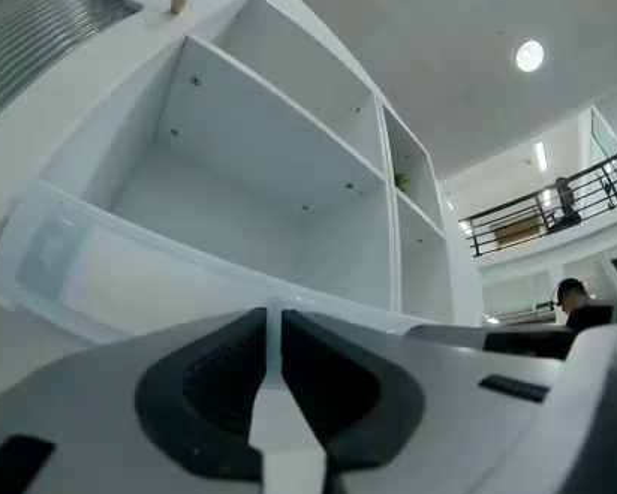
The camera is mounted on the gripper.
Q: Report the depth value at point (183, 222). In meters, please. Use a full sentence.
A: Seen from the camera, point (183, 222) lies at a depth of 0.363 metres.
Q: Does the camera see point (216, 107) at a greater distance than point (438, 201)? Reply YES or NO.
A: NO
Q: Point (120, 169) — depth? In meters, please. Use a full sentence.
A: As far as I can tell, point (120, 169) is 0.236 metres from the camera.
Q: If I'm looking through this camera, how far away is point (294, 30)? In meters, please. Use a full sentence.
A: From the lens, point (294, 30) is about 0.366 metres away.
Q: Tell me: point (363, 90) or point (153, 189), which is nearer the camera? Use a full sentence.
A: Checking point (363, 90) against point (153, 189), the one with less depth is point (153, 189).
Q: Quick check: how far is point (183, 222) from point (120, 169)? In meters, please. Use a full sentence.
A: The 3D distance between point (183, 222) and point (120, 169) comes to 0.146 metres.
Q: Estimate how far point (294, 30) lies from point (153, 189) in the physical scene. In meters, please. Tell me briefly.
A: Straight-line distance, point (153, 189) to point (294, 30): 0.469 metres.
